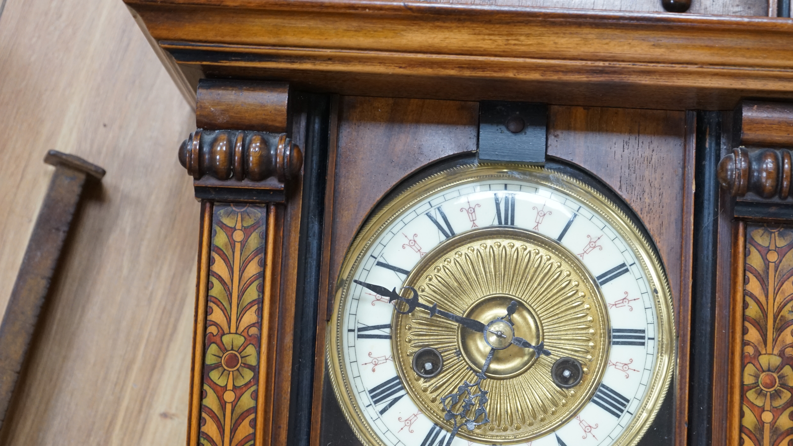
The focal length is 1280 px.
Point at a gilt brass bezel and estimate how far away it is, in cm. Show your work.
Position in the image: (619, 227)
Edges: (327, 341), (673, 330)
Apparent size = sqrt((673 - 327)^2 + (341 - 330)^2) = 346 px
Actual size ≈ 16.3 cm
Distance = focal length * actual size / apparent size = 1280 * 16.3 / 346 = 60.3 cm
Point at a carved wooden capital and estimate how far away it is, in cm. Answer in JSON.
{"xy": [783, 173], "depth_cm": 57.3}
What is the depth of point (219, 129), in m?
0.580
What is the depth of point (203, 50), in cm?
57.2
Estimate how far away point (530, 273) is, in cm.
61.1
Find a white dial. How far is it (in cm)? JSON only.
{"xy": [558, 434], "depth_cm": 60.6}
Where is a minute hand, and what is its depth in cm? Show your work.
Position in the image: (421, 305)
Edges: (355, 281), (485, 328)
Apparent size = sqrt((485 - 355)^2 + (328 - 281)^2) = 138 px
Actual size ≈ 6.5 cm
Distance = focal length * actual size / apparent size = 1280 * 6.5 / 138 = 60.3 cm
